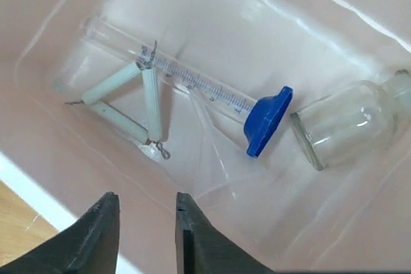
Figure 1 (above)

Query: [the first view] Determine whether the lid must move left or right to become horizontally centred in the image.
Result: left
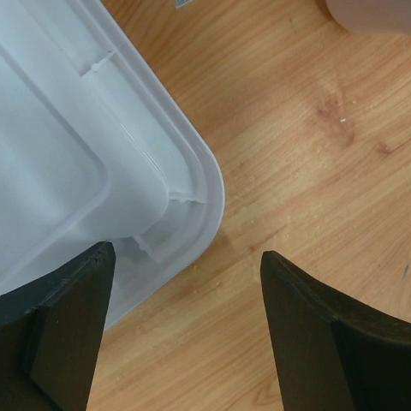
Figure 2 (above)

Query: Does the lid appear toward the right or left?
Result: left
